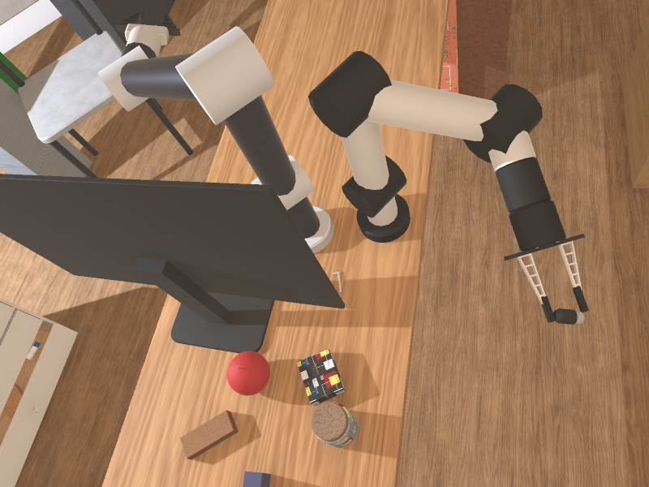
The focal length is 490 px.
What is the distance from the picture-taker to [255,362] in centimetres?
92.0

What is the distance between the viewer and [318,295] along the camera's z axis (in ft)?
2.679

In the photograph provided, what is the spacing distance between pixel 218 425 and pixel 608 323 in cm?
116.2

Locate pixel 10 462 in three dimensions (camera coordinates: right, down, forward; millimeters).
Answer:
(-1064, 740, 1645)

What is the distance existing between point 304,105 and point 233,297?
1.825ft

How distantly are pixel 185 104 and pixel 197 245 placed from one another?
1854 millimetres

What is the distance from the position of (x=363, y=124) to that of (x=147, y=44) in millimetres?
502

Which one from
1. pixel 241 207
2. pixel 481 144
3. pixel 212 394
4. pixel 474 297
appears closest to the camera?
pixel 241 207

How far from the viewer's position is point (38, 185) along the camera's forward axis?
0.656 m

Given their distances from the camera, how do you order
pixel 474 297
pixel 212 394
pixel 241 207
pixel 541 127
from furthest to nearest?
pixel 541 127 → pixel 474 297 → pixel 212 394 → pixel 241 207

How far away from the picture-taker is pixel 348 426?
813mm

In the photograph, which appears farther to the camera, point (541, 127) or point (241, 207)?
point (541, 127)

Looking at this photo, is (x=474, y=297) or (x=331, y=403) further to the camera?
(x=474, y=297)

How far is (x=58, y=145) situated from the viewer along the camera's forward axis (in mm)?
1837

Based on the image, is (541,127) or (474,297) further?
(541,127)

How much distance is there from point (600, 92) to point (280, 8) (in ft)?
3.983

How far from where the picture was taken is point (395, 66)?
4.194 feet

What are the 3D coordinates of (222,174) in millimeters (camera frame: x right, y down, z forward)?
(-263, -180, 1258)

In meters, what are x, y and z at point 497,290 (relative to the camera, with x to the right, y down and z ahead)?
(0.558, 0.150, 1.565)

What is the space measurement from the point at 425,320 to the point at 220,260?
974 millimetres

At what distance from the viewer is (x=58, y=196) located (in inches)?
26.54

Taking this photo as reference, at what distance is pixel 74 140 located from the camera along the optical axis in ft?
8.108

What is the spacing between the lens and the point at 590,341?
1426 millimetres
